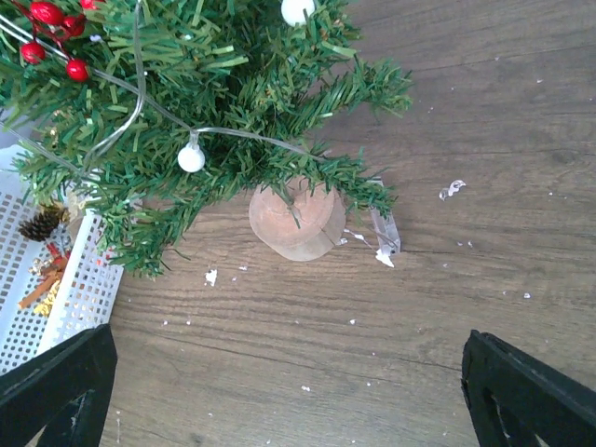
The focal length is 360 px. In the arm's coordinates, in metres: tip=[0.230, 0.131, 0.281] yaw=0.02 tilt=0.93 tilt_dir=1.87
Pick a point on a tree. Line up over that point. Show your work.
Tree: at (226, 64)
Going straight down, the gripper lands at: (405, 383)
Offset right in the picture ≈ -0.034 m
Offset up in the picture ≈ 0.117 m
Picture right, in the arm's axes = (cos(yaw), sin(yaw)) = (cos(0.02), sin(0.02)) = (1.000, 0.020)
Picture up, in the arm's axes = (-sin(yaw), cos(yaw)) = (-0.020, 1.000)
Move = offset right × picture right + offset up × picture up = -0.034 × (1.000, 0.020) + 0.117 × (-0.020, 1.000) = (-0.036, 0.116) m
New position = tip + move = (0.230, 0.131) + (-0.036, 0.116) = (0.194, 0.247) m
Length of the move = √((-0.036)² + 0.116²) = 0.121 m
Lined up to begin with (within 0.02 m)? 0.121 ≥ 0.02, so no
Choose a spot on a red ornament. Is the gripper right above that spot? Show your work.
Red ornament: at (32, 51)
Going straight down, the gripper lands at: (405, 383)
Offset right in the picture ≈ -0.108 m
Offset up in the picture ≈ 0.119 m
Picture right, in the arm's axes = (cos(yaw), sin(yaw)) = (cos(0.02), sin(0.02)) = (1.000, 0.020)
Picture up, in the arm's axes = (-sin(yaw), cos(yaw)) = (-0.020, 1.000)
Move = offset right × picture right + offset up × picture up = -0.108 × (1.000, 0.020) + 0.119 × (-0.020, 1.000) = (-0.110, 0.117) m
New position = tip + move = (0.230, 0.131) + (-0.110, 0.117) = (0.120, 0.248) m
Length of the move = √((-0.110)² + 0.117²) = 0.161 m
Lined up (within 0.02 m)? 0.161 ≥ 0.02, so no
